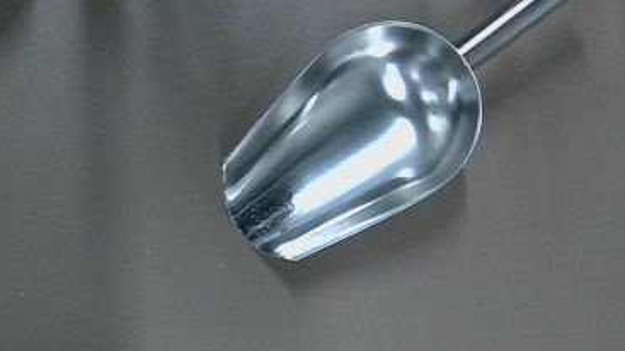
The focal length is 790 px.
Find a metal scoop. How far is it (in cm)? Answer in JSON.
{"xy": [375, 126], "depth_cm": 43.3}
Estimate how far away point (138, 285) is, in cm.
45.0
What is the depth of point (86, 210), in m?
0.455
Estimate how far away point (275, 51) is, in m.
0.463
